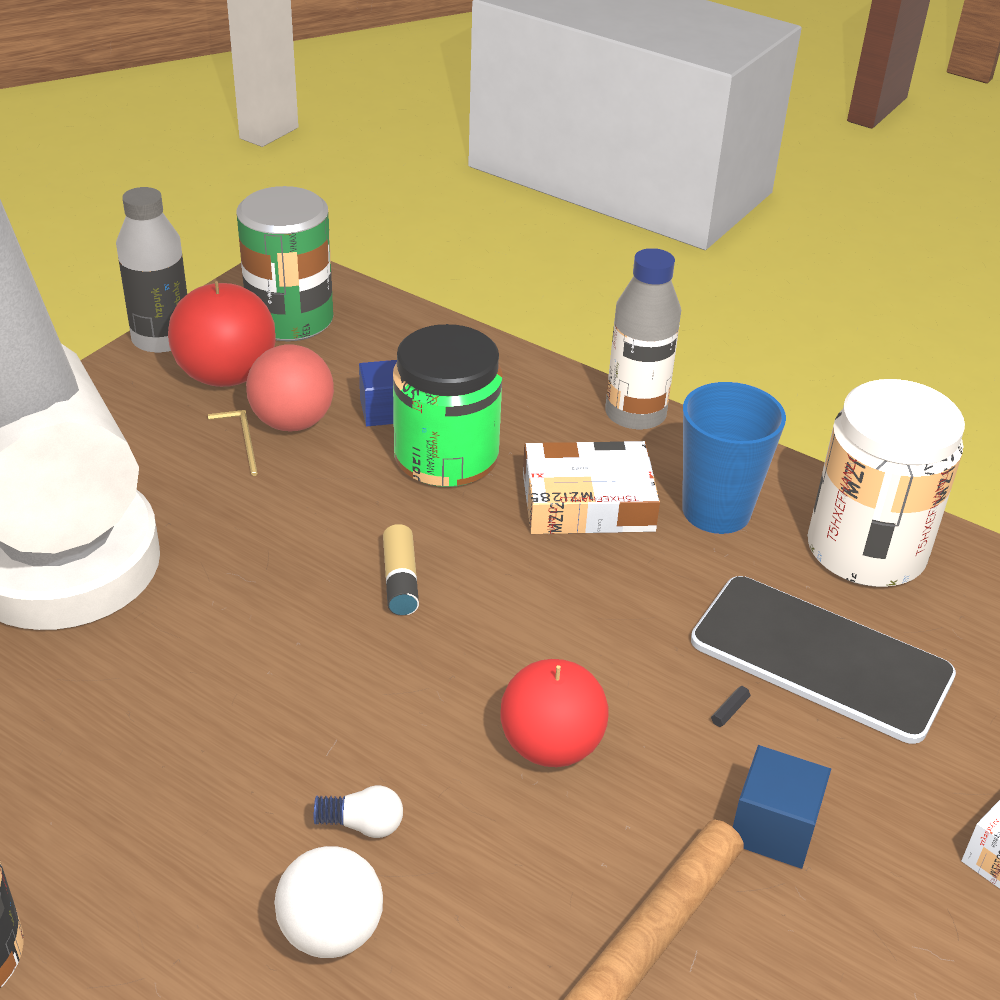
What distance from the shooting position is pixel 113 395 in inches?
44.29

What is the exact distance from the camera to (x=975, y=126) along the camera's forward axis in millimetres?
3306

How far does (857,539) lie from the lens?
95.9 cm

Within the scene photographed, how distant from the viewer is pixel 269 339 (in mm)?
1114

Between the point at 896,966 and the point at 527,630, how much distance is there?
1.030 feet

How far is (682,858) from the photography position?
2.566ft

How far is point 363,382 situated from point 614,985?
1.731ft

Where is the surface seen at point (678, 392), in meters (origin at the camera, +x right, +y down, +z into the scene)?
(0.311, -0.187, 2.453)

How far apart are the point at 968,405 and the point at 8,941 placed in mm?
2073

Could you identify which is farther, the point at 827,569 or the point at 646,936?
the point at 827,569

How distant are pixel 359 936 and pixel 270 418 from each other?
45.5 centimetres

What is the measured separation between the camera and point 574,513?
1005 mm

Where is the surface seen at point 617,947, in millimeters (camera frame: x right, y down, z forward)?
(61, 234, 736)

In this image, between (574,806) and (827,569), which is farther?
(827,569)

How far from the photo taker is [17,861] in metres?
0.791

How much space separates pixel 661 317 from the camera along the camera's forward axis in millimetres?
1052

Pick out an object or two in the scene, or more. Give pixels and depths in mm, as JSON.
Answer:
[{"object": "ball", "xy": [289, 387], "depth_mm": 1052}]

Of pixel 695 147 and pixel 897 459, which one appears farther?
pixel 695 147
